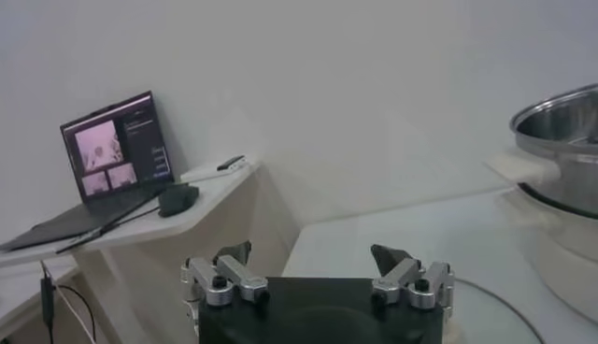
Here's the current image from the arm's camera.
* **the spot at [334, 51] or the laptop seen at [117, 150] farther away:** the laptop seen at [117, 150]
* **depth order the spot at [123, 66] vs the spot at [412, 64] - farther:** the spot at [123, 66]
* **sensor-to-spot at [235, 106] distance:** 78.0 centimetres
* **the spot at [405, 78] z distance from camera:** 66.4 centimetres
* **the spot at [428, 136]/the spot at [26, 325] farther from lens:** the spot at [26, 325]
